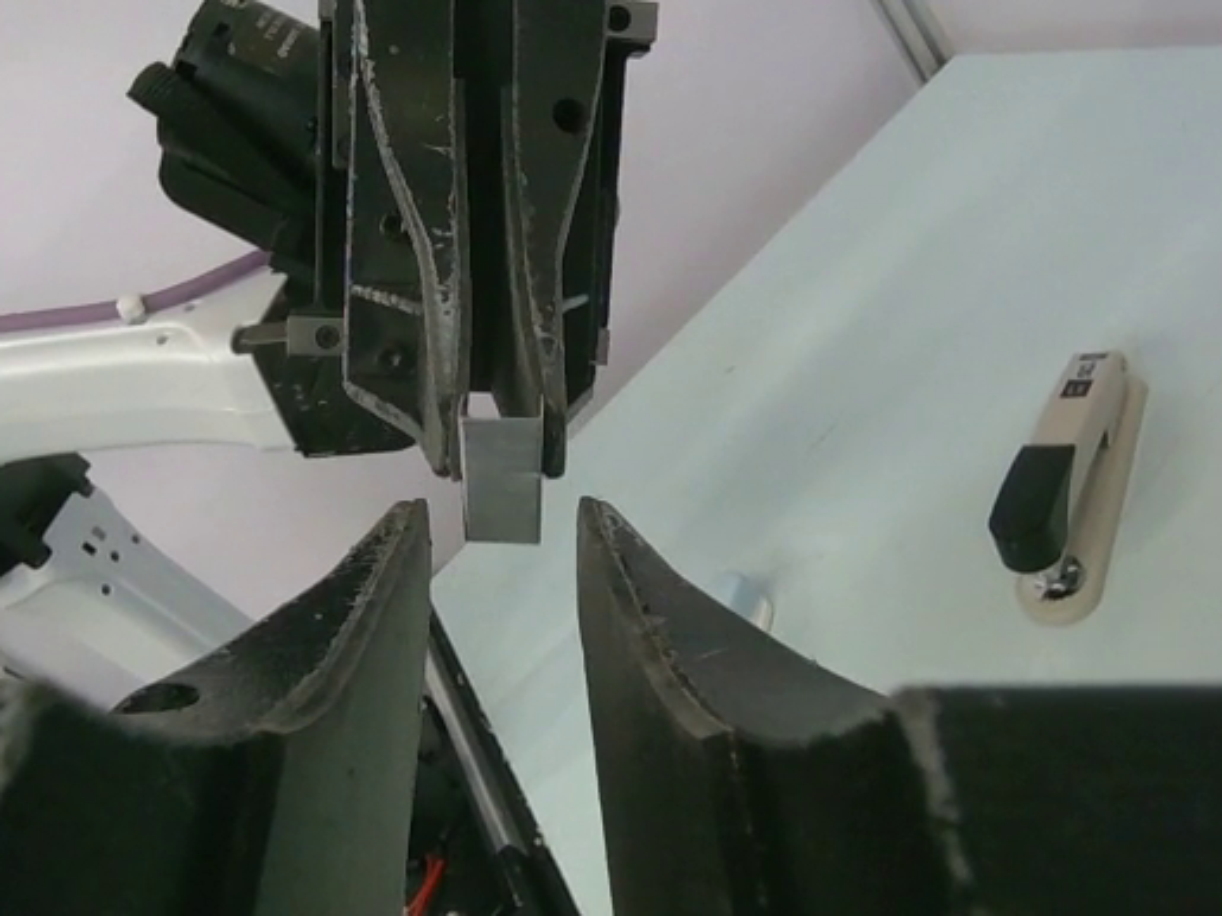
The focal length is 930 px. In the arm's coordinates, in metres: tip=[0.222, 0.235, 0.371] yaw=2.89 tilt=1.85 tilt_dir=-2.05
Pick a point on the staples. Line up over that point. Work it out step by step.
Staples: pixel (504, 482)
Spot straight below the gripper: below the picture
Offset right in the picture ≈ -0.001 m
Offset up in the picture ≈ 0.011 m
Picture right, in the arm's axes = (cos(yaw), sin(yaw)) = (cos(2.89), sin(2.89)) = (-0.969, 0.249)
Picture up, in the arm's axes = (-sin(yaw), cos(yaw)) = (-0.249, -0.969)
Move = offset right × picture right + offset up × picture up = -0.001 × (-0.969, 0.249) + 0.011 × (-0.249, -0.969) = (-0.002, -0.011) m
New position = tip + move = (0.222, 0.235) + (-0.002, -0.011) = (0.220, 0.224) m
Length of the move = √((-0.002)² + (-0.011)²) = 0.011 m
Lined up before the move (within 0.02 m)? 0.011 < 0.02, so yes
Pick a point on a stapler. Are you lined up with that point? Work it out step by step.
Stapler: pixel (1066, 482)
Spot straight below the gripper: below the picture
Offset right in the picture ≈ 0.108 m
Offset up in the picture ≈ 0.243 m
Picture right, in the arm's axes = (cos(yaw), sin(yaw)) = (cos(2.89), sin(2.89)) = (-0.969, 0.249)
Picture up, in the arm's axes = (-sin(yaw), cos(yaw)) = (-0.249, -0.969)
Move = offset right × picture right + offset up × picture up = 0.108 × (-0.969, 0.249) + 0.243 × (-0.249, -0.969) = (-0.165, -0.209) m
New position = tip + move = (0.222, 0.235) + (-0.165, -0.209) = (0.057, 0.026) m
Length of the move = √((-0.165)² + (-0.209)²) = 0.266 m
Lined up (within 0.02 m)? 0.266 ≥ 0.02, so no
